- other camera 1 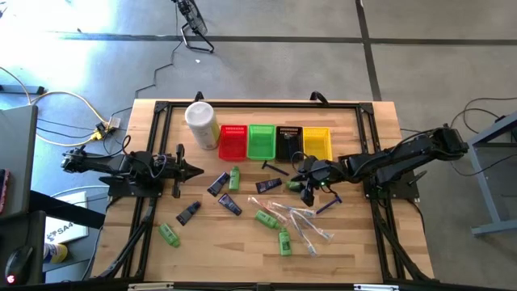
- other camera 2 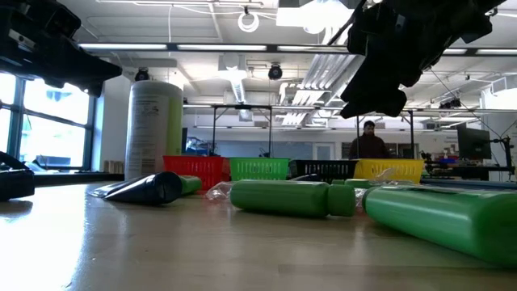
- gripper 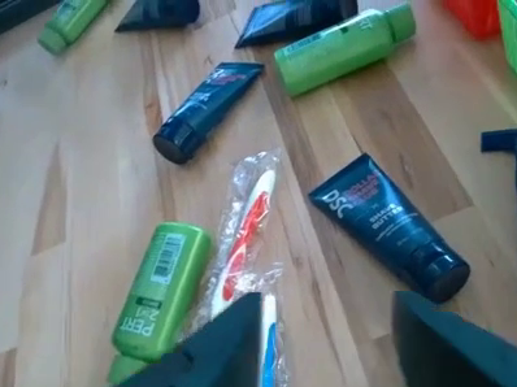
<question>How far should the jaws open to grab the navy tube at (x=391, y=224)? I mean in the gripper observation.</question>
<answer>Around 3.3 centimetres</answer>
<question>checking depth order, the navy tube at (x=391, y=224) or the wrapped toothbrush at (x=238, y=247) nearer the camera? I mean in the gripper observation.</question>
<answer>The navy tube</answer>
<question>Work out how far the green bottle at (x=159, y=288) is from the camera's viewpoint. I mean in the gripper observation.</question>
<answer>Around 23.7 centimetres</answer>
